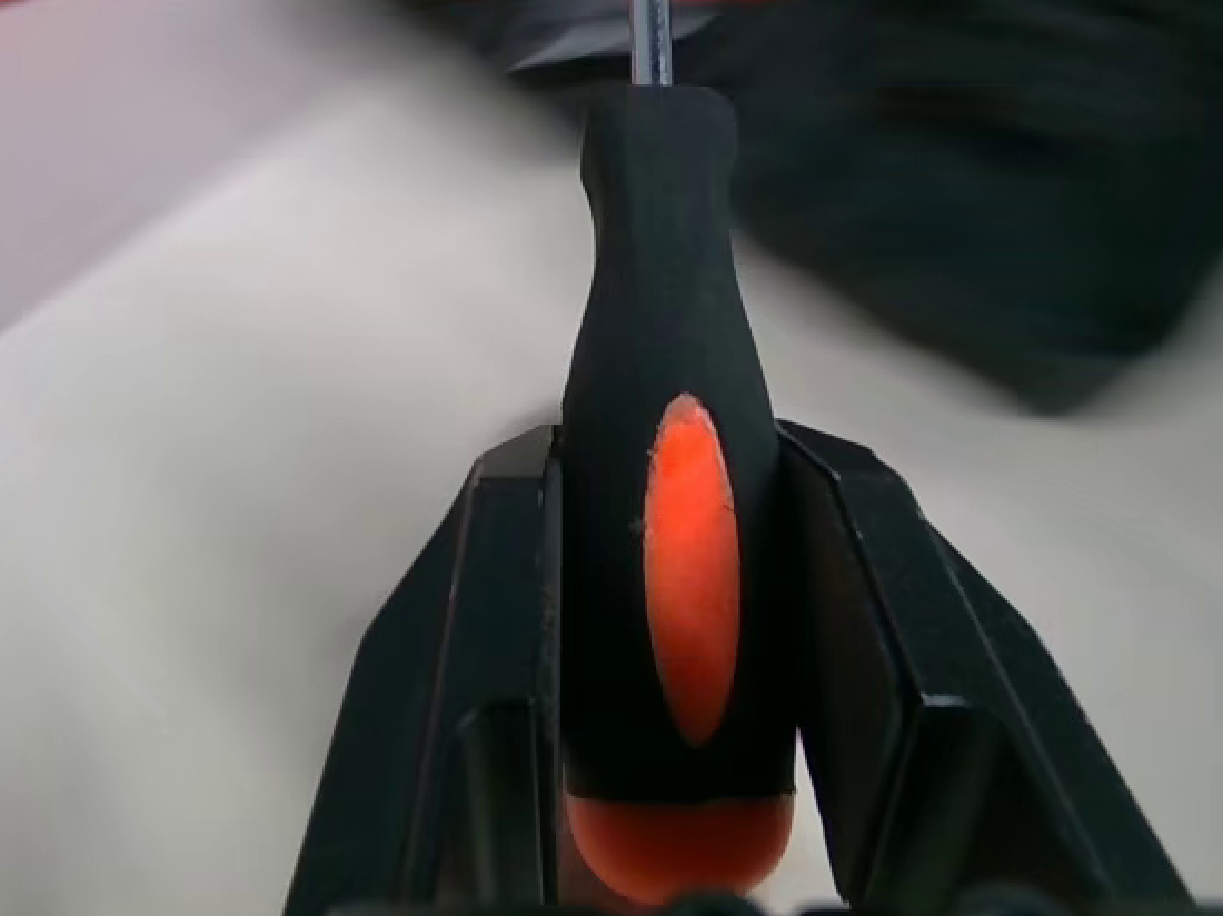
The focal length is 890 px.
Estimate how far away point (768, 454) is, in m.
0.080
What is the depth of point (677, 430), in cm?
7.8
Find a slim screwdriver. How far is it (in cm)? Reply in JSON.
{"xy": [685, 541], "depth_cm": 7.5}
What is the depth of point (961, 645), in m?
0.061
